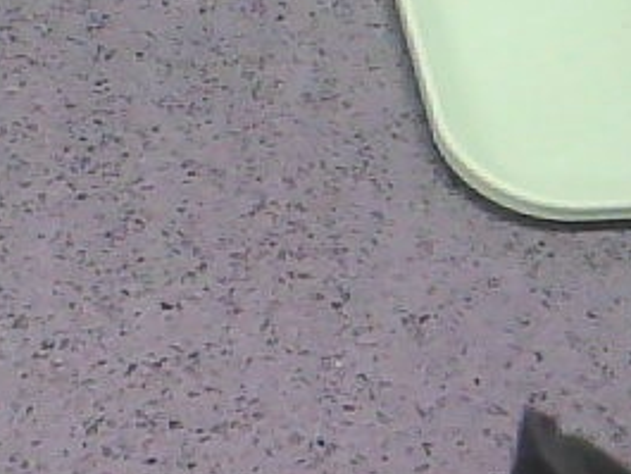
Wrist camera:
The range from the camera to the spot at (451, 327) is 30.6 centimeters.
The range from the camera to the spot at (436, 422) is 28.8 centimeters.
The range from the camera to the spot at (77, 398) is 27.8 centimeters.
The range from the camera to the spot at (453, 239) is 32.3 centimeters.
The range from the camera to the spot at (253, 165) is 32.9 centimeters.
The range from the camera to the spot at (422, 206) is 32.9 centimeters.
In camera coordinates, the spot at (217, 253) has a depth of 30.9 centimeters.
